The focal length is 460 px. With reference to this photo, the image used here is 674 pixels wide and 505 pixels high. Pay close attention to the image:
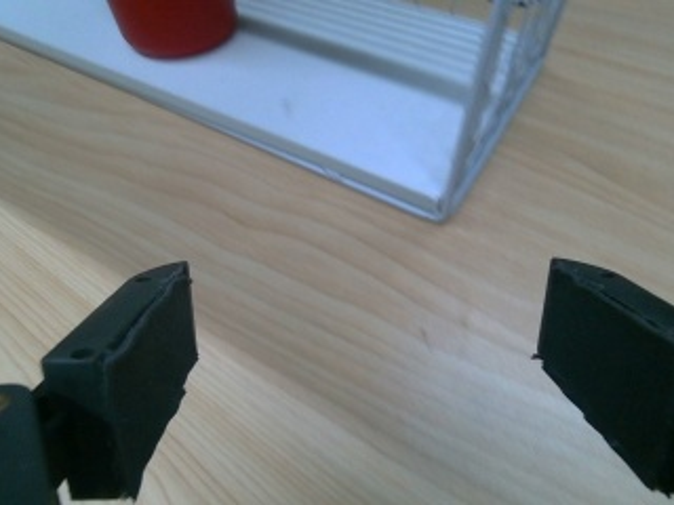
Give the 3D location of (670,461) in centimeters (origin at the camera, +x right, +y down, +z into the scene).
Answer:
(4.8, 3.0, 6.7)

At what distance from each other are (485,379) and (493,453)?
26mm

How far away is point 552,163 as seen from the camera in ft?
0.774

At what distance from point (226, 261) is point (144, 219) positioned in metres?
0.050

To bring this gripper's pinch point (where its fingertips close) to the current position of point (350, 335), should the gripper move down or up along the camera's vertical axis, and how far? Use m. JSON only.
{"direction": "down", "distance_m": 0.026}

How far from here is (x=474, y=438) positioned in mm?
158

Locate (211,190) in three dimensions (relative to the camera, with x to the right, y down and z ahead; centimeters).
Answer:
(-6.3, -3.1, 22.7)

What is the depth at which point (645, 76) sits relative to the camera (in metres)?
0.279

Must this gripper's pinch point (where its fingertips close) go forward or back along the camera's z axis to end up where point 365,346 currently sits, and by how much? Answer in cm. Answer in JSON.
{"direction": "forward", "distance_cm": 6.6}

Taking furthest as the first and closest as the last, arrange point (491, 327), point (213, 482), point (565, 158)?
point (565, 158) > point (491, 327) > point (213, 482)

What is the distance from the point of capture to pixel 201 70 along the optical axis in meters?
0.265

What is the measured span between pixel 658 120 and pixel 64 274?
31.4cm

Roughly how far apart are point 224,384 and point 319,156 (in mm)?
117

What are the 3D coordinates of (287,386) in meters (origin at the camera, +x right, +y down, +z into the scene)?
(-0.018, 0.050, 0.170)

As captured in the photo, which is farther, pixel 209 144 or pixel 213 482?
pixel 209 144

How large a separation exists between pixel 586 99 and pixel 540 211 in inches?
3.83

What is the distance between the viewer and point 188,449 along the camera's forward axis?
15.7 cm

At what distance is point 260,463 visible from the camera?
0.154 meters

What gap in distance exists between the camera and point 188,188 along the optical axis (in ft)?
0.749

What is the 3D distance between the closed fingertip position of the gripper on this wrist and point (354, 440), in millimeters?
74

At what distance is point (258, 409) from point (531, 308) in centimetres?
11.5

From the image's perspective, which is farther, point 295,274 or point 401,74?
point 401,74

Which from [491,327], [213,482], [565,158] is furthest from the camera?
[565,158]

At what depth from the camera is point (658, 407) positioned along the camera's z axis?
0.067 m

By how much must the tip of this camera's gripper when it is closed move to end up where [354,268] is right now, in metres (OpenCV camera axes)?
(0.001, 0.000, 0.087)

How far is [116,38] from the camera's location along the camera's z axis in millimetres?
288

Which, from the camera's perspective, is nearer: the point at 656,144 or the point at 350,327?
the point at 350,327
